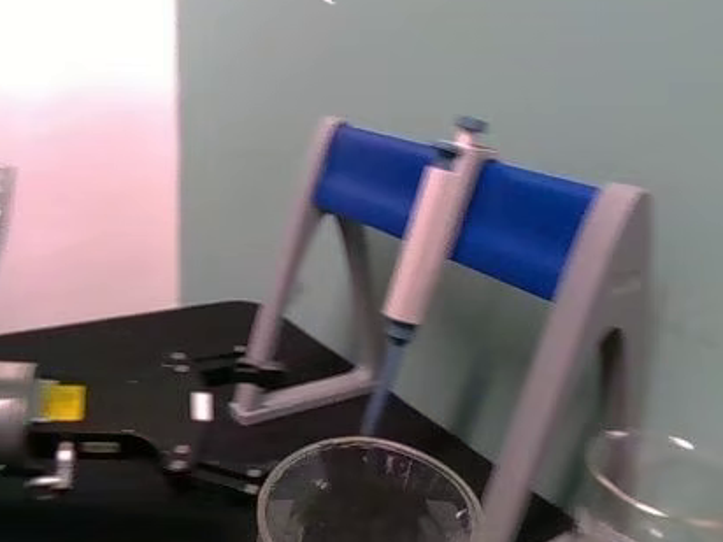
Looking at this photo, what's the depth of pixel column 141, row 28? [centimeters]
Roughly 100.0 cm.
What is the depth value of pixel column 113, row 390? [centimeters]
Looks like 38.8 cm.
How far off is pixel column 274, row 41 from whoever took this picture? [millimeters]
I'd say 814 mm.
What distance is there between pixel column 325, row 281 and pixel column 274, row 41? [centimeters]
~28.6 cm
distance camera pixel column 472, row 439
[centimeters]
Around 62.4 cm.
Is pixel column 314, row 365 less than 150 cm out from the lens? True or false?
True
